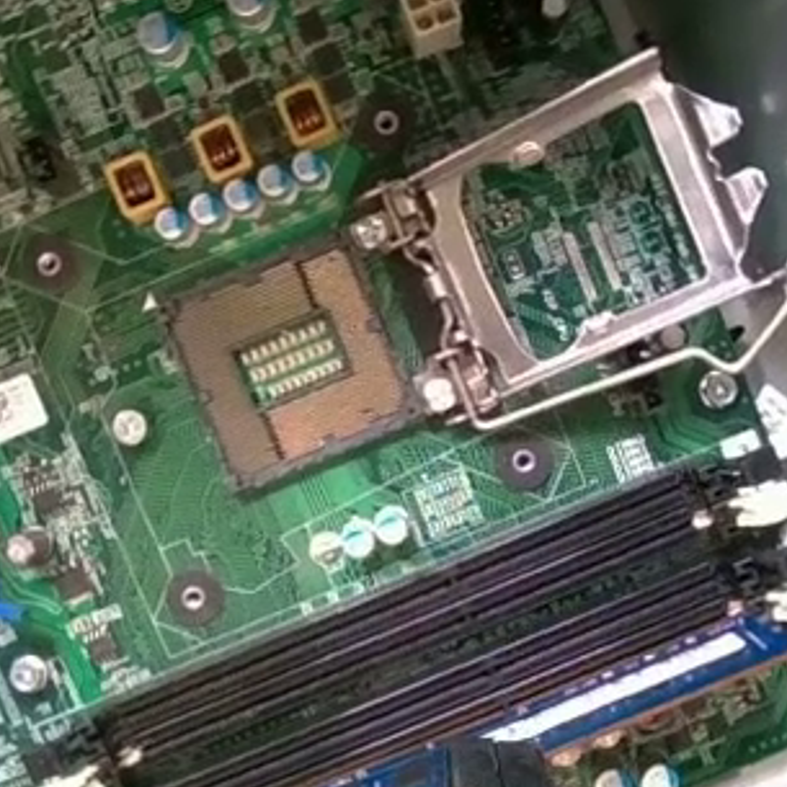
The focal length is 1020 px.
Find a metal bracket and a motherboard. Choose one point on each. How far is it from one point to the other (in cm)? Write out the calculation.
Metal bracket: at (481, 367), depth ≈ 20.8 cm
Motherboard: at (91, 501), depth ≈ 21.4 cm
Gap across the image ≈ 8.6 cm
Depth gap = 21.4 − 20.8 = 0.6 cm
Straight-line distance = √(gap across the image² + depth gap²) = √(8.6² + 0.6²) = 8.6 cm
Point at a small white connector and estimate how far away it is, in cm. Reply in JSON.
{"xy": [429, 1], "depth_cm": 19.3}
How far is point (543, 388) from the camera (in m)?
0.212
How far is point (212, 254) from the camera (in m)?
0.210
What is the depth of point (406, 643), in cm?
21.2
